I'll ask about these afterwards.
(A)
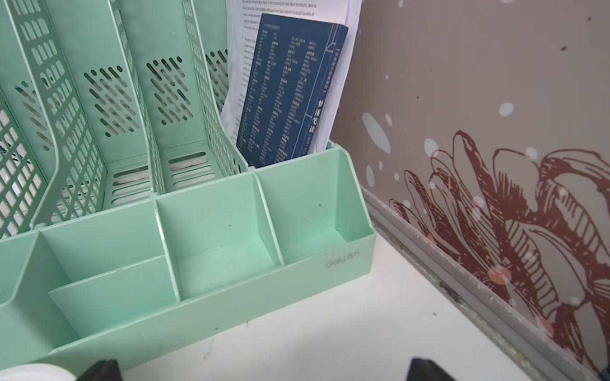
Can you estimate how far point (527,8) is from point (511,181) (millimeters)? Roughly 114 mm.
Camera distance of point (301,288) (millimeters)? Roughly 245 mm.
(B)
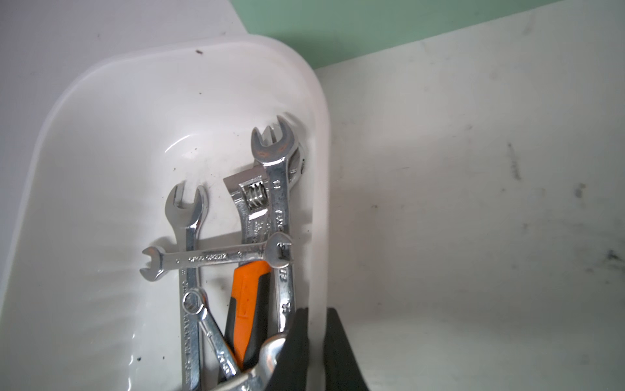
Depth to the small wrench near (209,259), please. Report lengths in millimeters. Roughly 145 mm.
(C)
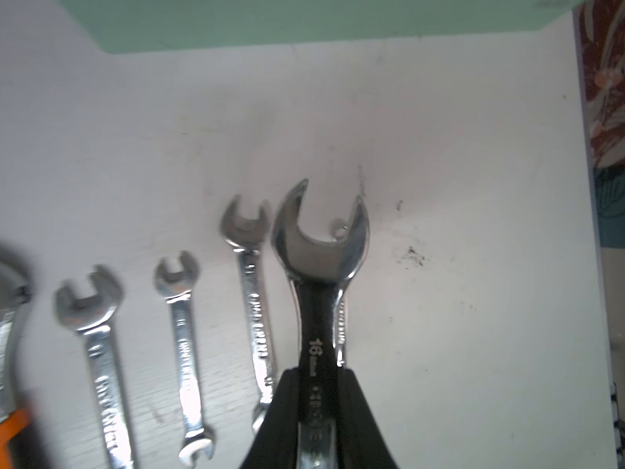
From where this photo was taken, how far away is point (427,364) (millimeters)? Roughly 209 mm.
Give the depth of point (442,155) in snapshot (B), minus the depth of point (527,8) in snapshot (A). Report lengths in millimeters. -101 mm.
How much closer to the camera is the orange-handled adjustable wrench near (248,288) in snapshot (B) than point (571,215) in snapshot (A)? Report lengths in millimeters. 104 mm.
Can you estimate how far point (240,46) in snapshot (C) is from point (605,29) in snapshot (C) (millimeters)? Roughly 343 mm.
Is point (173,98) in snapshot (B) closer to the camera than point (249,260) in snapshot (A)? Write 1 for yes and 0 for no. 1
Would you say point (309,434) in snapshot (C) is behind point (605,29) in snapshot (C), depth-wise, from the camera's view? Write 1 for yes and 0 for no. 0
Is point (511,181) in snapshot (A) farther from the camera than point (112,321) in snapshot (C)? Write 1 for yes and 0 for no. 1
